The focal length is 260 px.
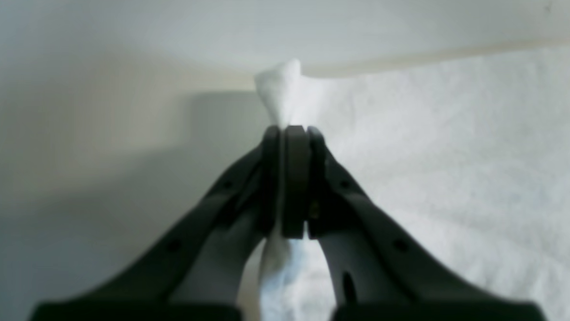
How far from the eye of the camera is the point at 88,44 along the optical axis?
0.566 ft

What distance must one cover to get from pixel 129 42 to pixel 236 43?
0.230 feet

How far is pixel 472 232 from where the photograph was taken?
0.166 meters

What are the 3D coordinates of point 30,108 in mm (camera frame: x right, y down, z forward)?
(-161, -33, 167)

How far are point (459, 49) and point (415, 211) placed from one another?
115 millimetres

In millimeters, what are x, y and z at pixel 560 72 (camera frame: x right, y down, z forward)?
(193, -62, 176)

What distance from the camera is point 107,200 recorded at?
15.9 centimetres

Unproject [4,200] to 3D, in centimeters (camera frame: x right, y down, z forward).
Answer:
(-17.0, 2.4, 16.0)

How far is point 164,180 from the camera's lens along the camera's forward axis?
16.0cm

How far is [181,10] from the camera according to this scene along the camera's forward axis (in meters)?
0.176

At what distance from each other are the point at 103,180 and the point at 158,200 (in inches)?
1.43

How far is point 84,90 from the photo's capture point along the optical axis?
0.552 feet

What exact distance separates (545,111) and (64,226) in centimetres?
31.8

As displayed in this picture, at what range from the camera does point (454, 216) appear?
0.167 meters

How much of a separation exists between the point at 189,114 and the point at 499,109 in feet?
0.674

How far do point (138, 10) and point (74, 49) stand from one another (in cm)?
4.8

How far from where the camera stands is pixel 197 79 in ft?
0.555

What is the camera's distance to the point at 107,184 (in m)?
0.160
